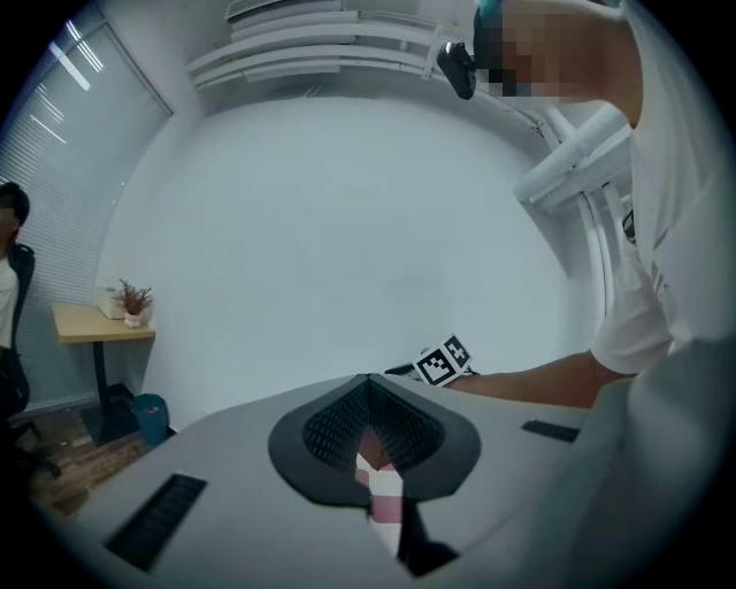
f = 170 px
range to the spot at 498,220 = 81 centimetres
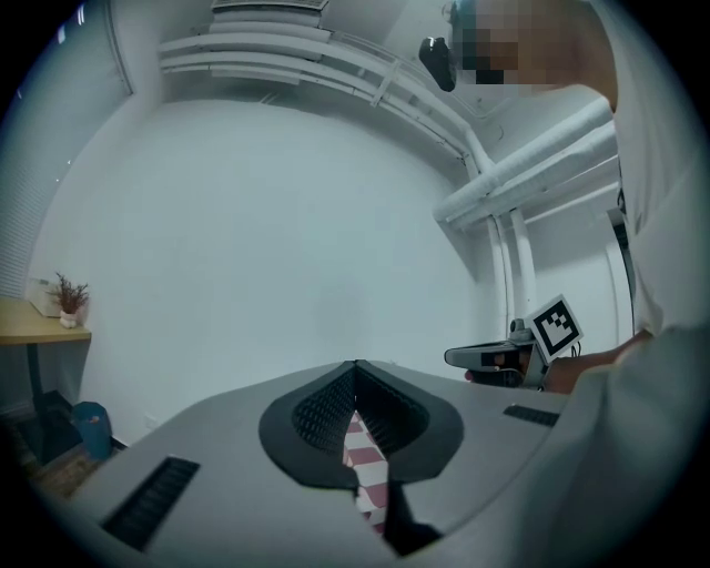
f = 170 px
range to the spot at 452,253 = 123 centimetres
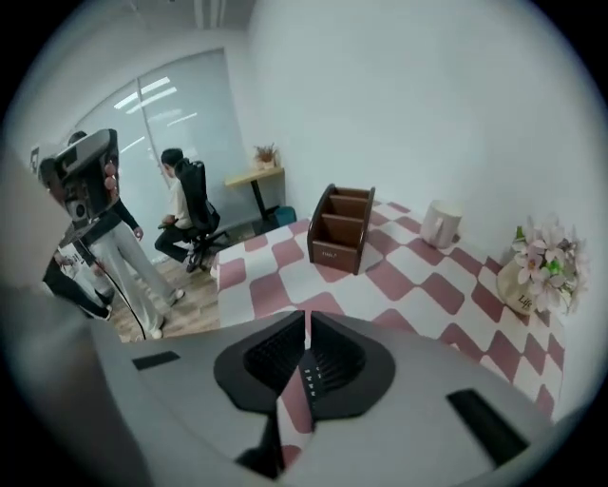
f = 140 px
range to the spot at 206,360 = 4 centimetres
